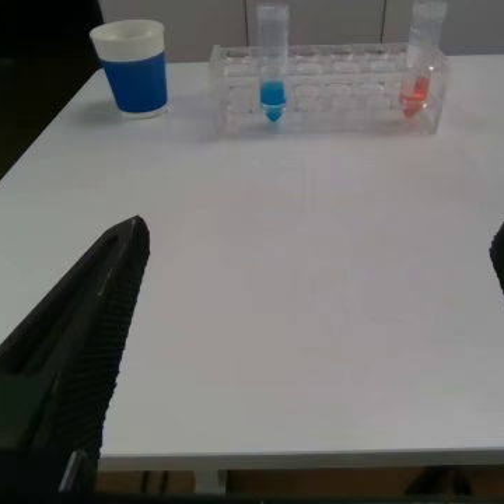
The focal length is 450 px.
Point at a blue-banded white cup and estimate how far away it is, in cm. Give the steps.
Position in the image: (128, 41)
Opposite edges: (106, 70), (165, 67)
Apparent span = √((165 − 106)² + (70 − 67)²) = 59 px
Actual span ≈ 6.3 cm
Depth = focal length × actual span / apparent span = 450 × 6.3 / 59 = 48.1 cm
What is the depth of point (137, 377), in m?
0.263
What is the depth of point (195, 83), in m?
0.605
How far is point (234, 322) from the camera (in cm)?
29.2
